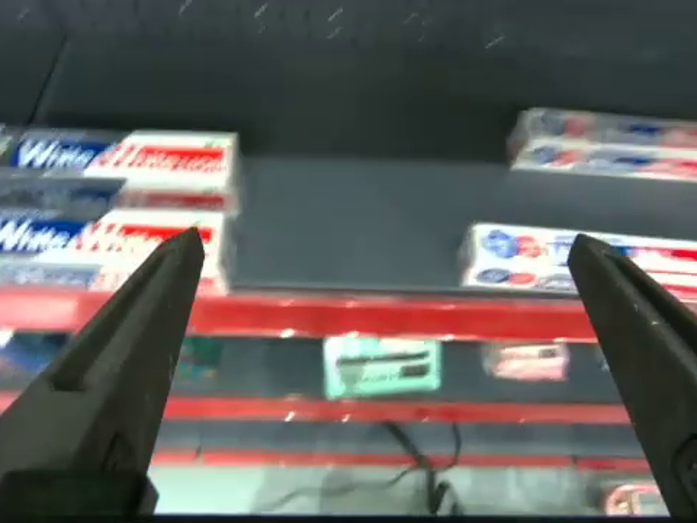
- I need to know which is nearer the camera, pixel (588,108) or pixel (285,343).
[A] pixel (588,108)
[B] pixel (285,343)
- A
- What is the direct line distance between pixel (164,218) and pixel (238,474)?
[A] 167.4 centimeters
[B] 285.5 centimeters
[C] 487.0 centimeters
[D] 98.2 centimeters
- D
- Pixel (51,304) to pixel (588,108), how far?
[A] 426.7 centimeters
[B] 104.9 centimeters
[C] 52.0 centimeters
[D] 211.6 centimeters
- C
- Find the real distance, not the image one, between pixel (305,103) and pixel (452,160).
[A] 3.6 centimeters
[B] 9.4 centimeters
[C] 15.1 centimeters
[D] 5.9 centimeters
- C
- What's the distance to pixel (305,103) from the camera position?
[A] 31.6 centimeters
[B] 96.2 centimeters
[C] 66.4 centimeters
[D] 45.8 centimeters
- D
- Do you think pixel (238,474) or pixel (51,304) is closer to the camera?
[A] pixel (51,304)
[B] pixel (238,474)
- A
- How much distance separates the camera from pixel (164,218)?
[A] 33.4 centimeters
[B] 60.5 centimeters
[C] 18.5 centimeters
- A
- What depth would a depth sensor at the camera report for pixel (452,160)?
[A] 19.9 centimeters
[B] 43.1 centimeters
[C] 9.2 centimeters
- B
